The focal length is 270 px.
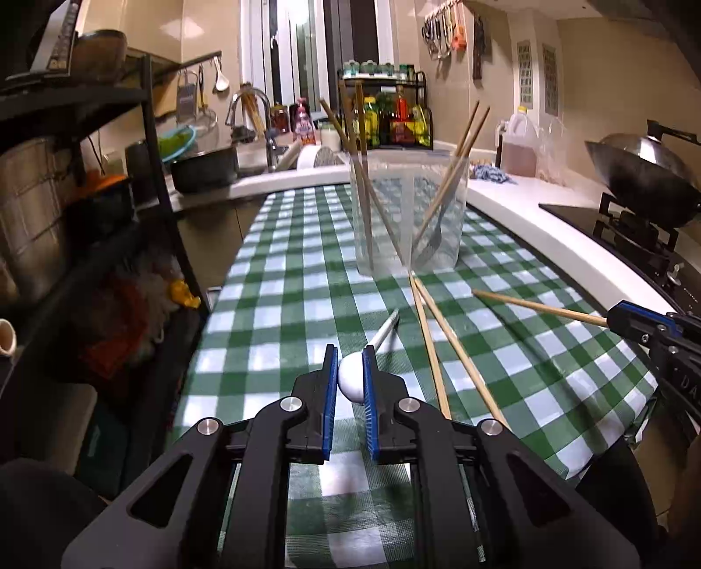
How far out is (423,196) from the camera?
0.30 m

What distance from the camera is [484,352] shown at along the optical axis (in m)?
0.23

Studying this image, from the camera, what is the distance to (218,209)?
731mm

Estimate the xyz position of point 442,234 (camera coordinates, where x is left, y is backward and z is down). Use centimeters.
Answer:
(-11.7, -33.0, -6.5)

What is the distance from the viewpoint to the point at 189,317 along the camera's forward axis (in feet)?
2.61

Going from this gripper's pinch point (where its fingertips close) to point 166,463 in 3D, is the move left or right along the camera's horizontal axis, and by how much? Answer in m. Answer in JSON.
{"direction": "left", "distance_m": 0.049}

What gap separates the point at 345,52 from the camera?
99.3cm

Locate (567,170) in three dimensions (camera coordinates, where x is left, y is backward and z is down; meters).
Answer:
(-0.755, -0.652, -0.402)

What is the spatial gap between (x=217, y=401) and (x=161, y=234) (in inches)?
29.29

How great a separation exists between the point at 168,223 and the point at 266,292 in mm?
615

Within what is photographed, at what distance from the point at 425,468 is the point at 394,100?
1315mm

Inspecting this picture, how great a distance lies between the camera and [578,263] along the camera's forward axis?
27.0 cm

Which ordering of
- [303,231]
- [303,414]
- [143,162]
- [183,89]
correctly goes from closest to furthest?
1. [303,414]
2. [303,231]
3. [143,162]
4. [183,89]

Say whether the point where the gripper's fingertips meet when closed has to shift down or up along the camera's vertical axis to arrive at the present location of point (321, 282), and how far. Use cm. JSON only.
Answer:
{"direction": "up", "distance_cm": 3.8}

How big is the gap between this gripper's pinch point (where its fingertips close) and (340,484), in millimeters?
98

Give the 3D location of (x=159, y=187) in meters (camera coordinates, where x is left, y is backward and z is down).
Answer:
(0.570, -0.613, -0.287)

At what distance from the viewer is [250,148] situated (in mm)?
1094

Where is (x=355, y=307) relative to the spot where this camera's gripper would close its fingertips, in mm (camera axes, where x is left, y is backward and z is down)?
(-5, -164, -9)

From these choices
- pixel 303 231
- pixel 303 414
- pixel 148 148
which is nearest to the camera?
pixel 303 414

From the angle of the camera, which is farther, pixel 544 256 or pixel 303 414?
pixel 544 256

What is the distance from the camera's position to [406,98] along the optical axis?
1069 mm

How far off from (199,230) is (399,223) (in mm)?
707

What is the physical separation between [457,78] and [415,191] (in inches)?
34.40

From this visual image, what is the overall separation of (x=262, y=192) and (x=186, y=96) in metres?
0.87

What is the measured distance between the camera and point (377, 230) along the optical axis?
1.043ft

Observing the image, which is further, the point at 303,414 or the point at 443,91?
the point at 443,91

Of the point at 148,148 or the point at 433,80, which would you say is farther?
the point at 433,80
